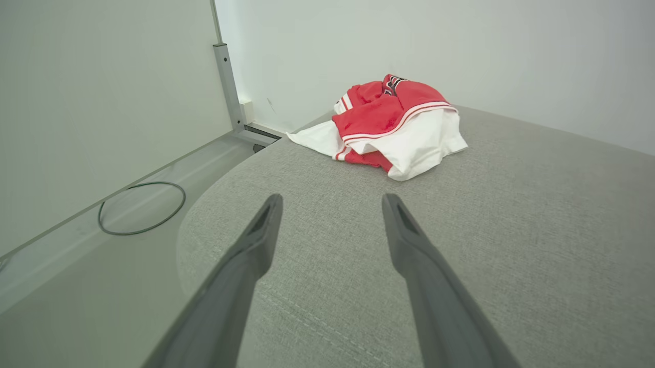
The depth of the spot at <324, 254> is 22.4 cm.
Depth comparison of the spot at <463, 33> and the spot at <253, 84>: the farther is the spot at <253, 84>.
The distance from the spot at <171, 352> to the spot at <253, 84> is 102.3 cm.
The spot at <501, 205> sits 24.2 cm from the camera.
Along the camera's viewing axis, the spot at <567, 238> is 21.1 cm out.
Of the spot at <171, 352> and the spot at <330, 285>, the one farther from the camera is the spot at <330, 285>.
